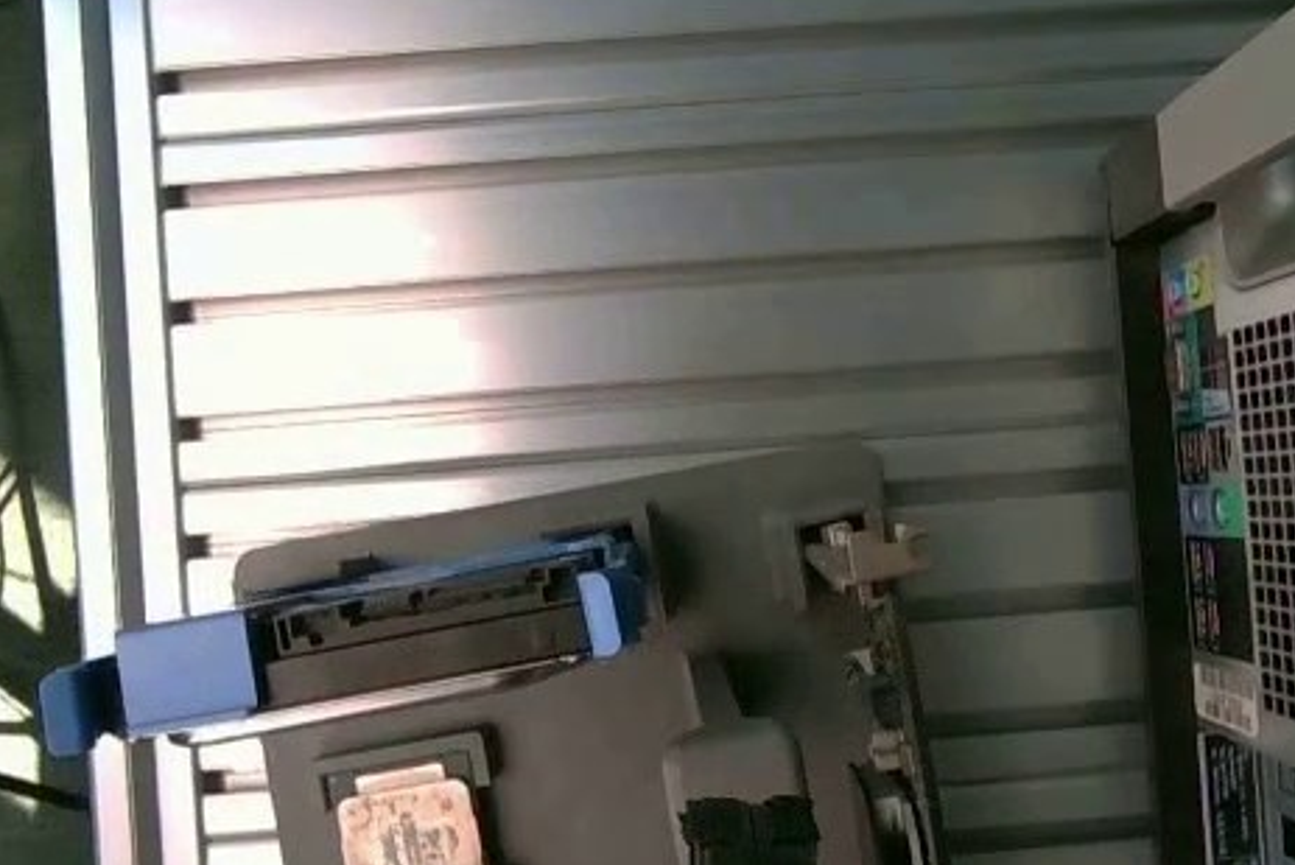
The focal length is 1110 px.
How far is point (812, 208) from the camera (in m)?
0.377
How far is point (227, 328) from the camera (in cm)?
37.5
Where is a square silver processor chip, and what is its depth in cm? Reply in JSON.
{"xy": [412, 846], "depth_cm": 35.0}
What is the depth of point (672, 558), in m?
0.366
